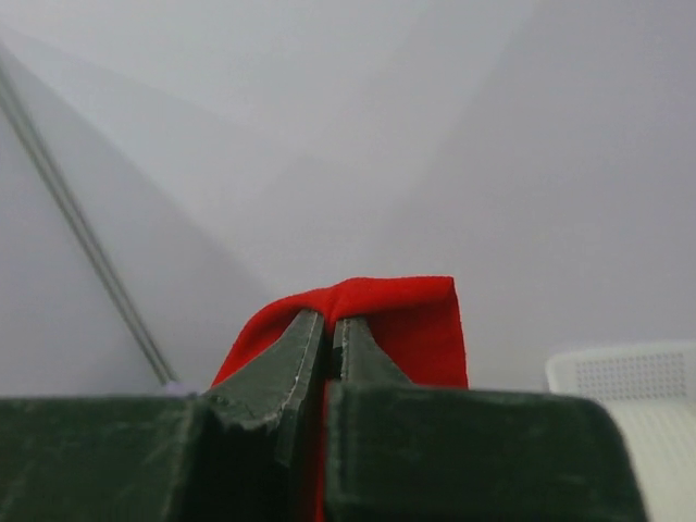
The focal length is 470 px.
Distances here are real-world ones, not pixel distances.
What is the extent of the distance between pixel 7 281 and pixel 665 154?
1124 millimetres

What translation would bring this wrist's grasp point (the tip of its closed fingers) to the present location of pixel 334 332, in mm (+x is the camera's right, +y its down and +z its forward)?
(4, 1, -33)

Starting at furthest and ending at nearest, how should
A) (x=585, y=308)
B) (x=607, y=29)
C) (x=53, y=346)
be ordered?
(x=53, y=346)
(x=585, y=308)
(x=607, y=29)

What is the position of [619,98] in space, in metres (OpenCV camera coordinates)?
(0.358, -0.214, 0.611)

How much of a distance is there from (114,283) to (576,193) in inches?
38.55

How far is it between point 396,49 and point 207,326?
2.383 ft

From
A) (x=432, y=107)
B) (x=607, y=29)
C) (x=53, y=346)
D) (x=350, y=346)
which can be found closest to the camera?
(x=350, y=346)

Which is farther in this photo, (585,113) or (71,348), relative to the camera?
(71,348)

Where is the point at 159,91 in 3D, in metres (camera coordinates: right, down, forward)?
(-0.327, -0.293, 0.801)

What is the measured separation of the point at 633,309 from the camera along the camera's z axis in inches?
29.63

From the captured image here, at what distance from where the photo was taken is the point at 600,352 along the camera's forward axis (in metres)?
0.783

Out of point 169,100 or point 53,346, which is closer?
point 169,100

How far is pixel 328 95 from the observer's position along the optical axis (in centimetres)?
72.0

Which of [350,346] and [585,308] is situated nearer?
[350,346]

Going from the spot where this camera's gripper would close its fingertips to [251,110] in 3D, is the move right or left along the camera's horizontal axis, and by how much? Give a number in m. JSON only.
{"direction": "left", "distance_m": 0.152}

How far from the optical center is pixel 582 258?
0.734m

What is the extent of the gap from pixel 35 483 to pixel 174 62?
33.56 inches

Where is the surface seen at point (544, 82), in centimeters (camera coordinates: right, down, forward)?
(26.5, -24.1, 62.6)

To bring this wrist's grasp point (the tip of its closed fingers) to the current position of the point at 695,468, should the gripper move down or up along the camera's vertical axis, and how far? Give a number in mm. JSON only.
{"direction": "down", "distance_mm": 282}

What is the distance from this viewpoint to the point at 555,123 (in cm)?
64.9

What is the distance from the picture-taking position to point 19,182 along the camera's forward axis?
0.917m

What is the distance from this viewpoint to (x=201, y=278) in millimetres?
1000

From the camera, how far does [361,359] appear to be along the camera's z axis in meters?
0.094

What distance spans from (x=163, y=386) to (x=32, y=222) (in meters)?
0.516

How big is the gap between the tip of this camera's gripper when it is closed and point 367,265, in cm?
71.1

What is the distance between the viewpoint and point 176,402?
0.036 metres

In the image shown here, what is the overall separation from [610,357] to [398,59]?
592 mm
